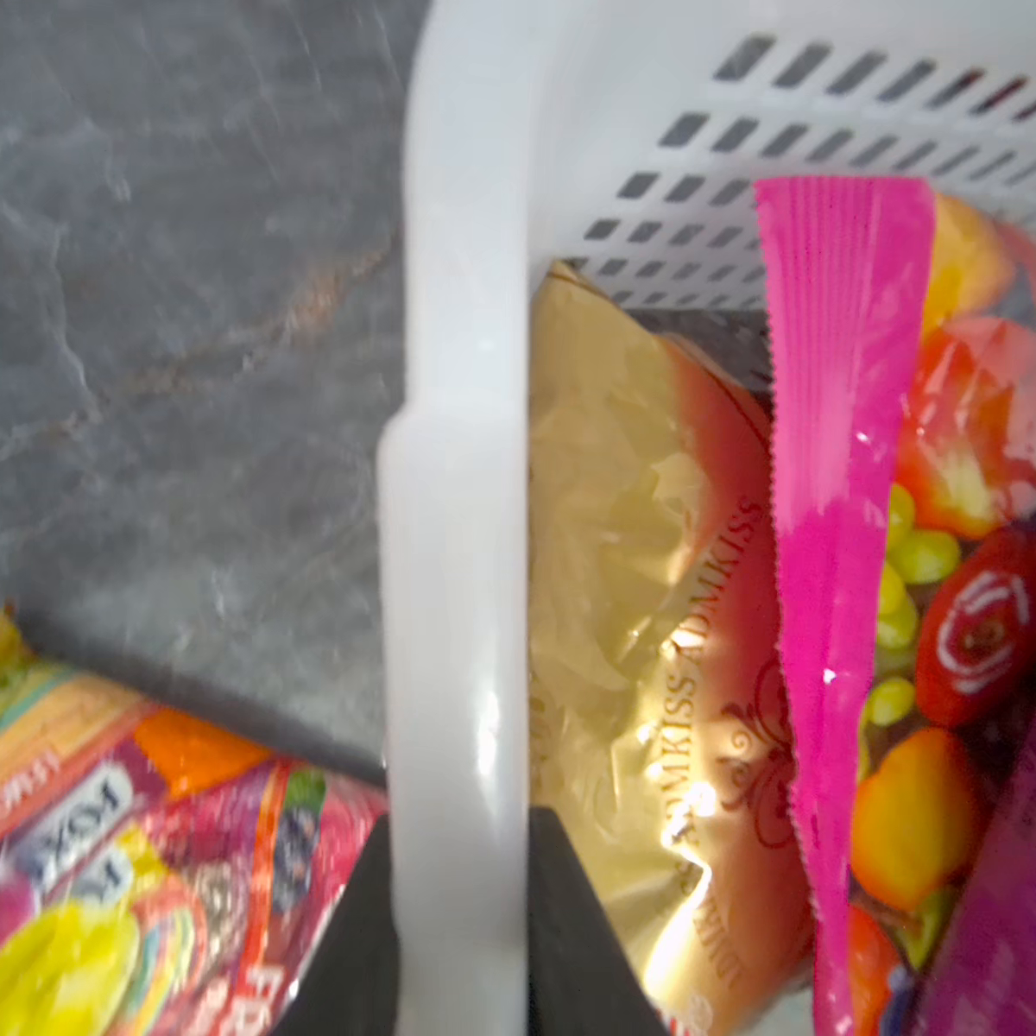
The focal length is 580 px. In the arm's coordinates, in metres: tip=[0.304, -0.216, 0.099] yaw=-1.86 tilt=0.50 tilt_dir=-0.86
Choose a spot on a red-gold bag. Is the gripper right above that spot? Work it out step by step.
Red-gold bag: at (629, 584)
Spot straight below the gripper: (453, 840)
Offset right in the picture ≈ 0.039 m
Offset up in the picture ≈ 0.036 m
Picture right, in the arm's axes = (cos(yaw), sin(yaw)) = (cos(-1.86), sin(-1.86)) = (-0.285, -0.958)
Picture up, in the arm's axes = (-sin(yaw), cos(yaw)) = (0.958, -0.285)
Move = offset right × picture right + offset up × picture up = 0.039 × (-0.285, -0.958) + 0.036 × (0.958, -0.285) = (0.023, -0.048) m
Target = tip + move = (0.304, -0.216) + (0.023, -0.048) = (0.327, -0.264) m
Length of the move = √(0.023² + (-0.048)²) = 0.053 m
Lined up (within 0.02 m)? 0.053 ≥ 0.02, so no
